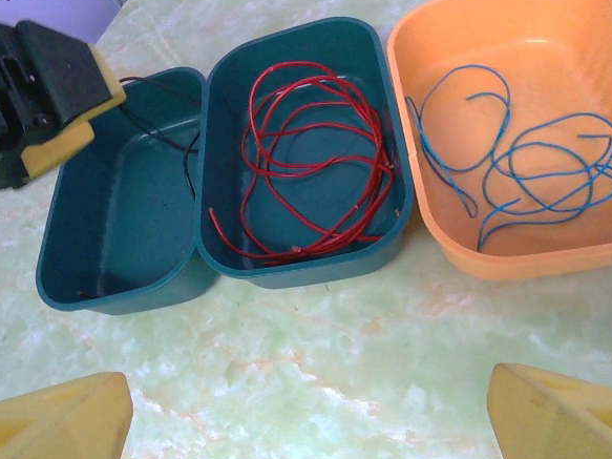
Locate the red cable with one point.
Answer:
[256, 165]

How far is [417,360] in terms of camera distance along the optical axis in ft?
0.95

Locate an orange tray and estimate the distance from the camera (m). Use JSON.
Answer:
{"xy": [508, 265], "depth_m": 0.234}

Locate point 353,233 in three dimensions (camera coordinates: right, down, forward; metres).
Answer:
(0.038, 0.003, 0.328)

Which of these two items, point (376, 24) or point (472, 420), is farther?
point (376, 24)

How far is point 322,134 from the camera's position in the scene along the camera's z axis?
399 millimetres

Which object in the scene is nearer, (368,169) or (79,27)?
(368,169)

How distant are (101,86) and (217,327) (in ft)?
0.67

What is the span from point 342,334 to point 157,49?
1.556 feet

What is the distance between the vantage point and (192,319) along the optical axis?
14.10 inches

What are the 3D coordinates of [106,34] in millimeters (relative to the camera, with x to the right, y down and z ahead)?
(-310, -304, 626)

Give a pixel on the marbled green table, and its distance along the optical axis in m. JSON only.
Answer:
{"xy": [309, 333], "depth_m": 0.321}

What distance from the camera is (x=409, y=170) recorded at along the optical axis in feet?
0.92

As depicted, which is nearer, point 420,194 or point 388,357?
point 420,194

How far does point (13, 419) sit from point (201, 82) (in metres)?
0.38

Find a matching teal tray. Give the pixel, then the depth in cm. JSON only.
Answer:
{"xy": [99, 287], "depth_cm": 40.1}

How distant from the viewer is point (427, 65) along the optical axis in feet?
1.25

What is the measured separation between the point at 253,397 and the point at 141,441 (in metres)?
0.10

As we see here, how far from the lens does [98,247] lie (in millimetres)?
421

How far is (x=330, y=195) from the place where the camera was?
365 mm

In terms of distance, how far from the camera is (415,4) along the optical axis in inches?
17.45
